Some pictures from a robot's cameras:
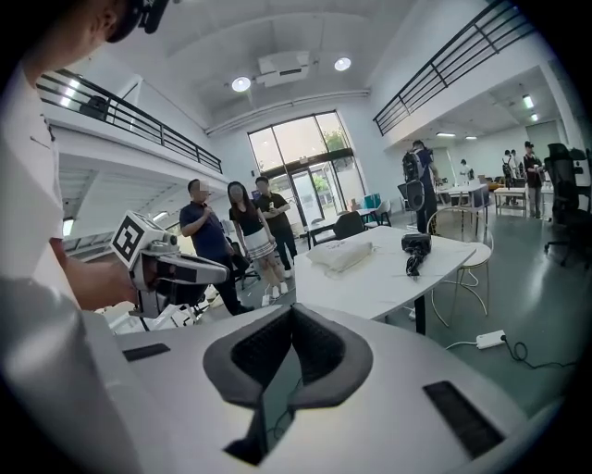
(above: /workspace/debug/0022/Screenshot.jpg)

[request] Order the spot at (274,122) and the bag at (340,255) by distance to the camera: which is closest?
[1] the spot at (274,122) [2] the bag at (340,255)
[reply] 2
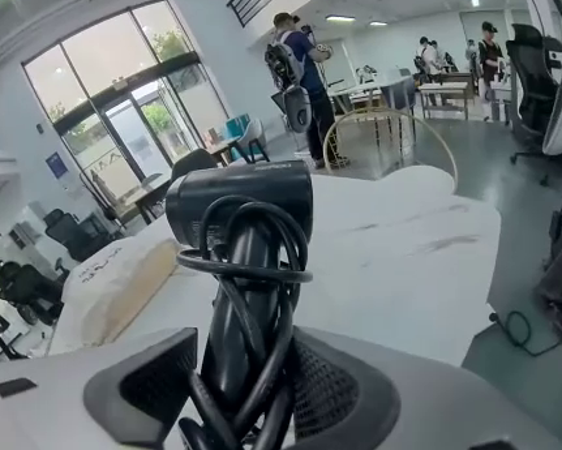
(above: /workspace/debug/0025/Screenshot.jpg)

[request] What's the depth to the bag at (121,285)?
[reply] 0.2 metres.
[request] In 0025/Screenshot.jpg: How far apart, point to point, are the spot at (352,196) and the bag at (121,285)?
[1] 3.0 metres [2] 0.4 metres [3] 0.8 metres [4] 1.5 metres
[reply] 2
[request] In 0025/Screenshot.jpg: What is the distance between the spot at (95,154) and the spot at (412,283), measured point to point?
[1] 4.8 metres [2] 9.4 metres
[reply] 1
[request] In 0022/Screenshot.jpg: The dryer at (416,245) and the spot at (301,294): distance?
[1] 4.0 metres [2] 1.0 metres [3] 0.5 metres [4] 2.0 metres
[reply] 3
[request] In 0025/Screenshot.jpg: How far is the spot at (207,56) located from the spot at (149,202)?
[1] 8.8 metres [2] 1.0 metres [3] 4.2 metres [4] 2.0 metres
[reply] 3
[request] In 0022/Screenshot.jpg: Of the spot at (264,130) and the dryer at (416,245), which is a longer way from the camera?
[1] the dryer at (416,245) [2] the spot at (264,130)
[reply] 2
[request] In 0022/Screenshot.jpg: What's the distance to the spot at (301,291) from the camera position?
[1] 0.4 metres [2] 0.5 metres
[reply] 2
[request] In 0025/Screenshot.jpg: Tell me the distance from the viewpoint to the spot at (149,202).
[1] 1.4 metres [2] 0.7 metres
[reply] 1
